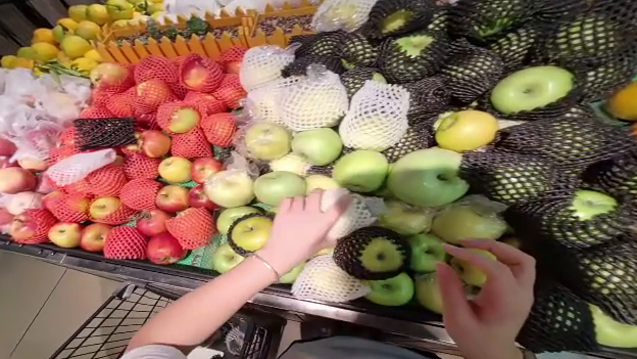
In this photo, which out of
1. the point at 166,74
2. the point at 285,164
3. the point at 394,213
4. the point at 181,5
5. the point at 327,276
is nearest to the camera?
the point at 327,276

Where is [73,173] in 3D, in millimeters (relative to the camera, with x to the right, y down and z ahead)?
(-432, -19, 490)

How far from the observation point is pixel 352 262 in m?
0.42

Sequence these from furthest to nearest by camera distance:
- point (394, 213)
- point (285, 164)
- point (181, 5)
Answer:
point (181, 5)
point (285, 164)
point (394, 213)

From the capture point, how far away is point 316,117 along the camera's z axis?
502mm

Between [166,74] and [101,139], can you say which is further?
[166,74]

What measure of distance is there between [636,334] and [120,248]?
706mm

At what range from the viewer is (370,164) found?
19.47 inches

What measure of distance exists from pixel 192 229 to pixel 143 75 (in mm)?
462

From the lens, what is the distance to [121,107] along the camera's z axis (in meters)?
0.67

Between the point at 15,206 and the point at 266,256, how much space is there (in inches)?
25.60

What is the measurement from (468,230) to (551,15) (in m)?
0.42

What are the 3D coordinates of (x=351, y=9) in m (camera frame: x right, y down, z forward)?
(0.042, -0.354, 0.587)

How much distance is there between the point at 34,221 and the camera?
0.51 meters

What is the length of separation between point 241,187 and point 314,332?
1.12 meters

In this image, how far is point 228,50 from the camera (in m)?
0.71

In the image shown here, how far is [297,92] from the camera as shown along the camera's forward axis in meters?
0.48

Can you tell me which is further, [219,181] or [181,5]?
[181,5]

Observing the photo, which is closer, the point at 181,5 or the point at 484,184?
the point at 484,184

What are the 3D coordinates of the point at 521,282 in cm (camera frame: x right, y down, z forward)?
(15.2, 10.9, 28.9)

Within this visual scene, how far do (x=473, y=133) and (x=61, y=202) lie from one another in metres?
0.73

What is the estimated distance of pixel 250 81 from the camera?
0.60 metres

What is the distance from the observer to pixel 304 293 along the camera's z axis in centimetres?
44.4
